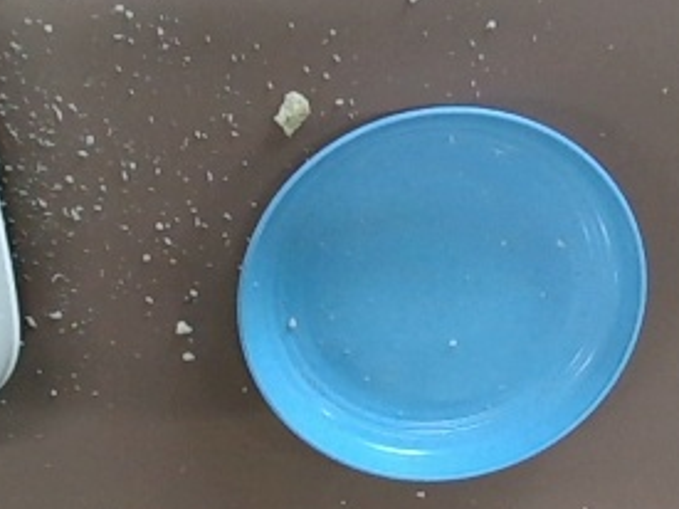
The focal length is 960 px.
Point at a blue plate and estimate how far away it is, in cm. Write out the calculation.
Position in the image: (445, 270)
Endpoints: (240, 294), (645, 294)
Size in pixels = 645 - 240 = 405 px
Actual size ≈ 19.5 cm
Distance from the camera = focal length · actual size / size in pixels = 960 · 19.5 / 405 = 46.2 cm
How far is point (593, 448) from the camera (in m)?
0.53
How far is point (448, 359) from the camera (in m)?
0.49
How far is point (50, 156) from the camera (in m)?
0.44
